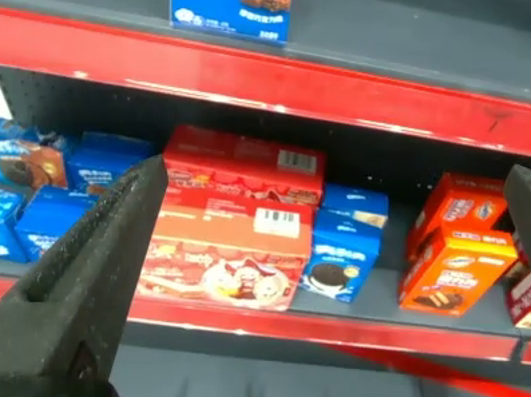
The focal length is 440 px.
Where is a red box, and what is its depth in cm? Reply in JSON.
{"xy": [230, 163], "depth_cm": 63.9}
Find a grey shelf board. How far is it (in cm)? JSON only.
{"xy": [463, 27], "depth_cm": 42.6}
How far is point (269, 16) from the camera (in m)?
0.333
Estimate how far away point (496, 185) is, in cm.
66.1
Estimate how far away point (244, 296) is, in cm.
64.0
